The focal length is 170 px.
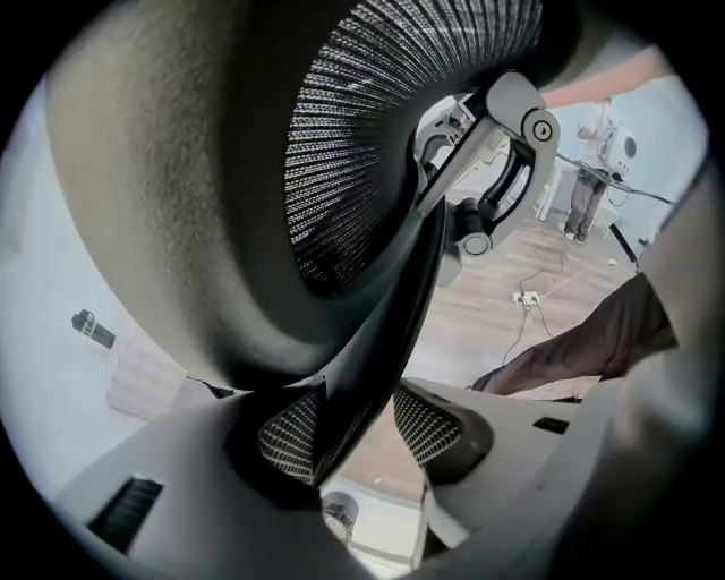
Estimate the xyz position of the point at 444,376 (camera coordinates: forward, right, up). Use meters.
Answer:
(0.883, 0.476, -0.513)

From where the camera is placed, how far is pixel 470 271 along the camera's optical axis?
125.1cm

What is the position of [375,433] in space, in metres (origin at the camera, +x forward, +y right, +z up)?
(0.786, 0.068, -0.805)

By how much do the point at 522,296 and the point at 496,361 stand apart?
577 millimetres

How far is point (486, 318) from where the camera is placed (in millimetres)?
1006

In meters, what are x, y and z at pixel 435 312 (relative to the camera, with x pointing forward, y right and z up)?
(1.135, 0.504, -0.158)

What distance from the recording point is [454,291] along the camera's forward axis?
46.66 inches

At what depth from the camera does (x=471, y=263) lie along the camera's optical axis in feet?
4.249

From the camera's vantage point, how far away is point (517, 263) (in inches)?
46.39

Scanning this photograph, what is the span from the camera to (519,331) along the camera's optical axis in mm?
890

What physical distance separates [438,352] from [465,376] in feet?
0.695

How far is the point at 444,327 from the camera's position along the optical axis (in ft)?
3.458

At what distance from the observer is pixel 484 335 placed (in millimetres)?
948

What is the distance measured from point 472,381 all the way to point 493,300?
1.948 ft

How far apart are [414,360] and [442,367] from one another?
176mm

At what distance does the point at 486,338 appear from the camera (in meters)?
0.937
